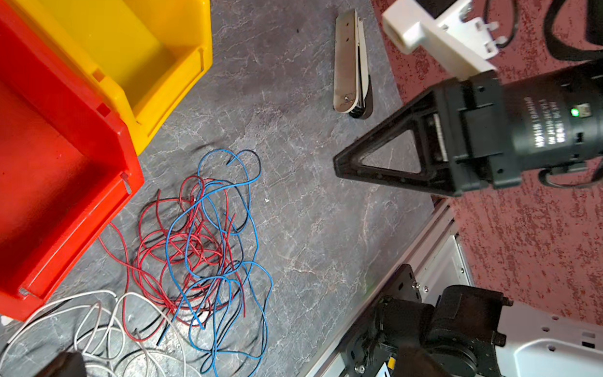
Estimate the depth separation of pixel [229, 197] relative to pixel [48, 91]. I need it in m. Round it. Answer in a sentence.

Pixel [229, 197] sits 0.16 m further back.

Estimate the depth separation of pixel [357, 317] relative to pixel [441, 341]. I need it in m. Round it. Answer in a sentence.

Pixel [357, 317] sits 0.07 m further back.

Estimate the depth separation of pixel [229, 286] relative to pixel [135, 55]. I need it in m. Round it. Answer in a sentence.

Pixel [229, 286] sits 0.05 m further back.

